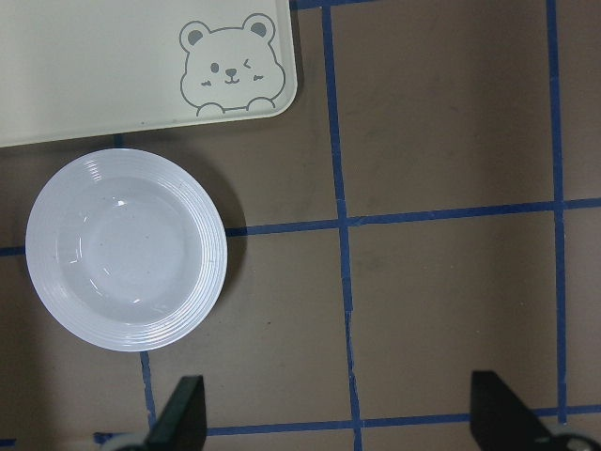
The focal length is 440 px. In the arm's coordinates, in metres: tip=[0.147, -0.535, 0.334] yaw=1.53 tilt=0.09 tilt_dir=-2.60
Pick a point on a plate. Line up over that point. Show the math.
Plate: pixel (126, 248)
Where the gripper would land: (328, 265)
Offset right in the picture ~ -0.231 m
Offset up in the picture ~ 0.024 m
Picture right, in the arm's axes = (cos(yaw), sin(yaw)) = (cos(1.53), sin(1.53)) = (0.041, 0.999)
Picture up, in the arm's axes = (-sin(yaw), cos(yaw)) = (-0.999, 0.041)
Move = offset right * picture right + offset up * picture up = -0.231 * (0.041, 0.999) + 0.024 * (-0.999, 0.041) = (-0.033, -0.230) m
New position = tip + move = (0.147, -0.535) + (-0.033, -0.230) = (0.114, -0.765) m
Length of the move = sqrt((-0.033)**2 + (-0.230)**2) = 0.232 m
Lined up already (within 0.02 m)? 0.232 >= 0.02, so no
